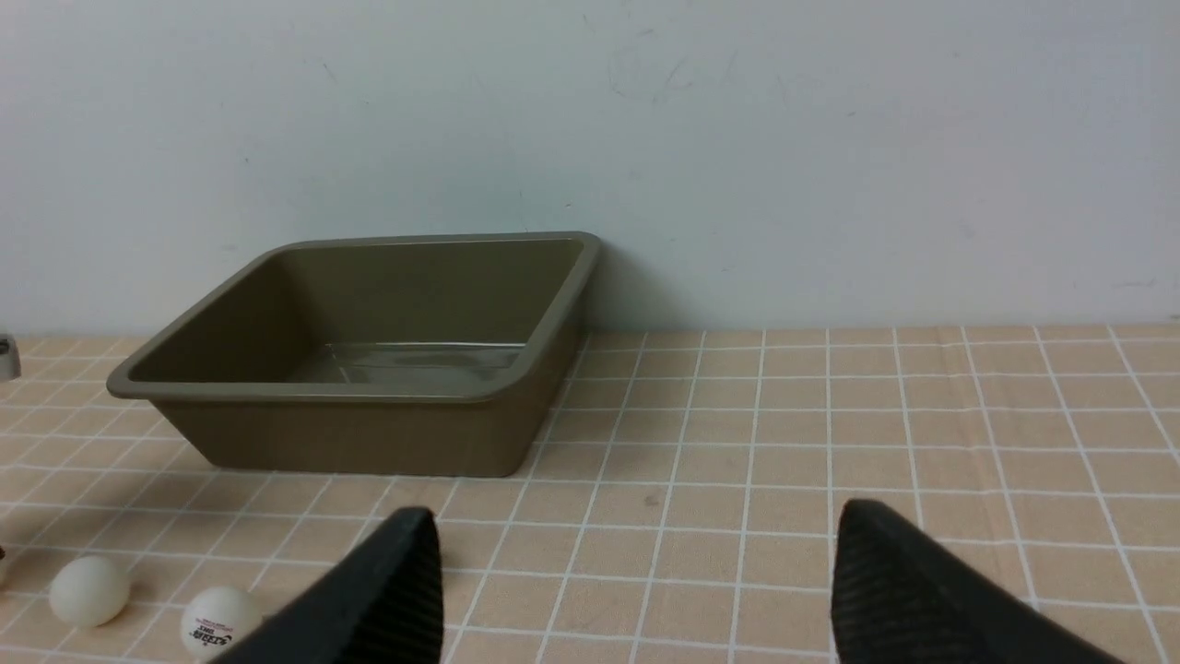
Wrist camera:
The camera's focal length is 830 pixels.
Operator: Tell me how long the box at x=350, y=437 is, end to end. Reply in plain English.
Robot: Approximately 32.5 cm.
